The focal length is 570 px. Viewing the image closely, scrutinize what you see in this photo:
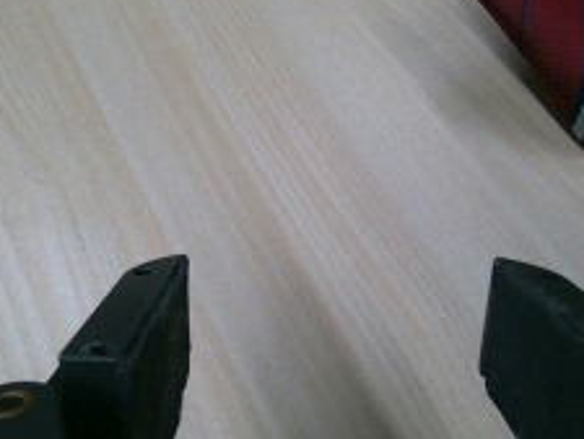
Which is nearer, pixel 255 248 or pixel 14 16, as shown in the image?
pixel 255 248

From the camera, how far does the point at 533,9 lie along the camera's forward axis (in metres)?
0.14

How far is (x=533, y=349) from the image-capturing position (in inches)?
3.30

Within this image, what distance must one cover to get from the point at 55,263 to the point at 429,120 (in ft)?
0.36

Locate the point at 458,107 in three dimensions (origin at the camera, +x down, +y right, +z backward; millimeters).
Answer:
(-31, 46, -161)

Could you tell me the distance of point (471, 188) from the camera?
151 millimetres

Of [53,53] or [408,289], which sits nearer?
[408,289]

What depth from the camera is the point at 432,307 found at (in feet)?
0.46

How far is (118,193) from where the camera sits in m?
0.16

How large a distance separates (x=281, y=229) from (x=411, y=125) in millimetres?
47

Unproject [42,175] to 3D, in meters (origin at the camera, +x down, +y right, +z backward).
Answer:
(-0.013, -0.073, -0.164)

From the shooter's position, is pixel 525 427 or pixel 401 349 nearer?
pixel 525 427

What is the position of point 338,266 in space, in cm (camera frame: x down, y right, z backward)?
(1.2, 1.2, -14.6)

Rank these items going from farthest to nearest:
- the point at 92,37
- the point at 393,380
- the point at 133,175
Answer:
the point at 92,37
the point at 133,175
the point at 393,380

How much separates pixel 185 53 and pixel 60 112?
4.2cm

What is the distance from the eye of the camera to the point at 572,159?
0.15 meters

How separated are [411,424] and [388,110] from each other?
0.09 m

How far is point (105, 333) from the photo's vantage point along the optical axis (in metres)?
0.07

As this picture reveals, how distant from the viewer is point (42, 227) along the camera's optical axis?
15.7cm

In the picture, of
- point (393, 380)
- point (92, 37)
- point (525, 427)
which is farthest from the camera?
point (92, 37)

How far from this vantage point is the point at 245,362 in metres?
0.14

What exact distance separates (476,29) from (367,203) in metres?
0.06

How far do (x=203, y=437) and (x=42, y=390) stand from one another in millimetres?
73
